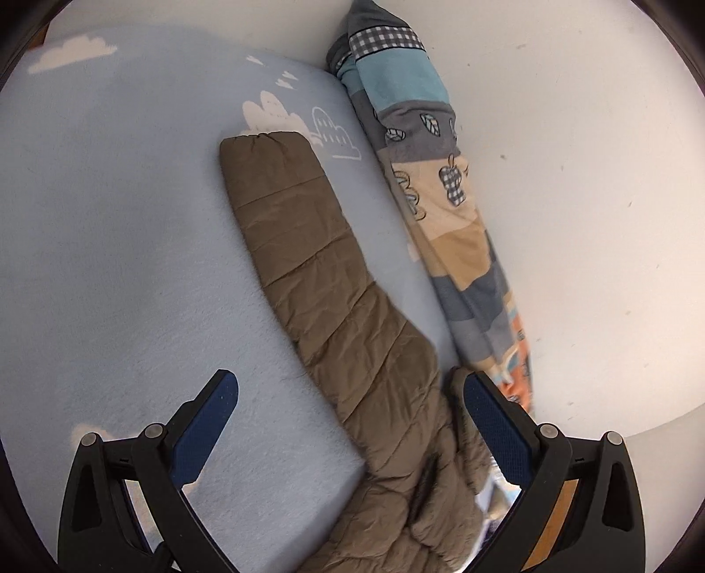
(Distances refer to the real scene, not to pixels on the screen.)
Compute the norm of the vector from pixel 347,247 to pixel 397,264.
17.1 cm
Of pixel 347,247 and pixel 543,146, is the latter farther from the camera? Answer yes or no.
yes
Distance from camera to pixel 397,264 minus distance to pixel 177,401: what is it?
31.7 cm
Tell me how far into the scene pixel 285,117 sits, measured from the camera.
32.2 cm
